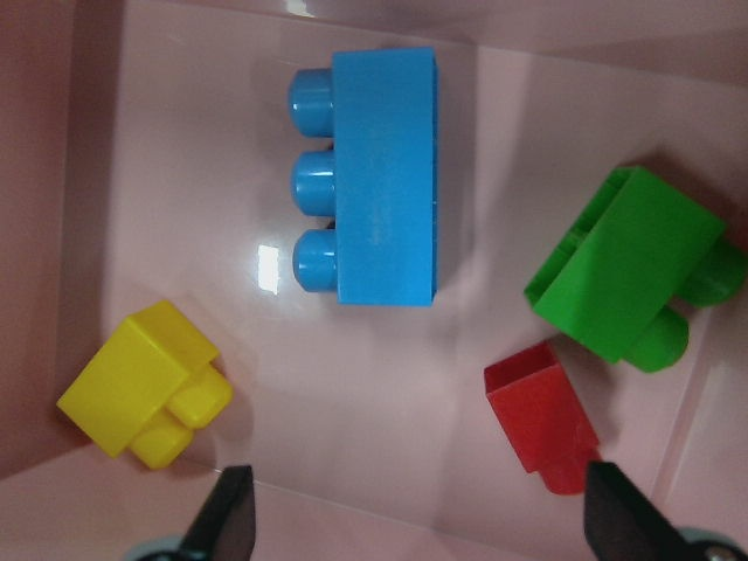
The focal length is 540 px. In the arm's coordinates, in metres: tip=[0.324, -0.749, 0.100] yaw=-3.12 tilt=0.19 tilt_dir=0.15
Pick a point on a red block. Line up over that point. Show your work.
Red block: at (533, 400)
Spot straight below the gripper: (439, 384)
Offset right in the image ~ 0.039 m
Offset up in the image ~ 0.004 m
Image right, in the arm's axes = (cos(yaw), sin(yaw)) = (cos(-3.12), sin(-3.12)) = (-1.000, -0.022)
Image up, in the arm's axes = (-sin(yaw), cos(yaw)) = (0.022, -1.000)
Move = offset right * image right + offset up * image up = 0.039 * (-1.000, -0.022) + 0.004 * (0.022, -1.000) = (-0.039, -0.005) m
Target = tip + move = (0.324, -0.749) + (-0.039, -0.005) = (0.285, -0.754) m
Length of the move = sqrt((-0.039)**2 + (-0.005)**2) = 0.039 m
Lined up before the move (within 0.02 m)? 0.039 >= 0.02, so no
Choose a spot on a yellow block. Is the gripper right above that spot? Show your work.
Yellow block: at (149, 388)
Spot straight below the gripper: (439, 384)
Offset right in the image ~ -0.128 m
Offset up in the image ~ 0.003 m
Image right, in the arm's axes = (cos(yaw), sin(yaw)) = (cos(-3.12), sin(-3.12)) = (-1.000, -0.022)
Image up, in the arm's axes = (-sin(yaw), cos(yaw)) = (0.022, -1.000)
Move = offset right * image right + offset up * image up = -0.128 * (-1.000, -0.022) + 0.003 * (0.022, -1.000) = (0.128, 0.000) m
Target = tip + move = (0.324, -0.749) + (0.128, 0.000) = (0.452, -0.749) m
Length of the move = sqrt(0.128**2 + 0.000**2) = 0.128 m
Lined up (within 0.02 m)? 0.128 >= 0.02, so no
